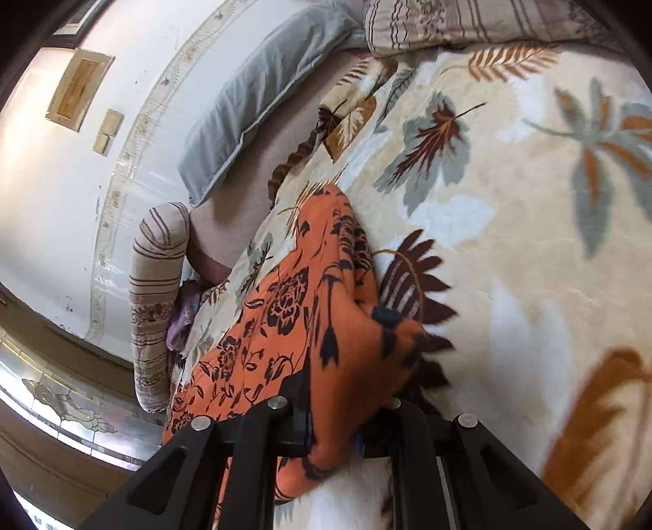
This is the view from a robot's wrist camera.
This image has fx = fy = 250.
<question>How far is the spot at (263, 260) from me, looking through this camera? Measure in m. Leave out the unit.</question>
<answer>0.468</answer>
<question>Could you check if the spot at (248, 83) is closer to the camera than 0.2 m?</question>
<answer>nope</answer>
